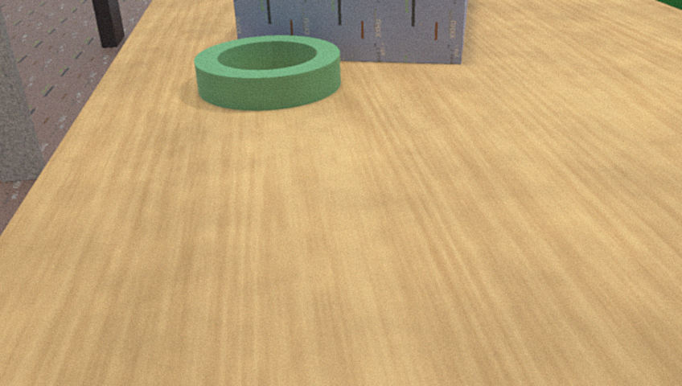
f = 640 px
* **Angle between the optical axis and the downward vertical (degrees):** 61
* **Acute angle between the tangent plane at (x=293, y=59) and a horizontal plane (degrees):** 90
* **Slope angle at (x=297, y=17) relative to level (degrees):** 90
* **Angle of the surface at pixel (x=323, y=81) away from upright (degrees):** 0
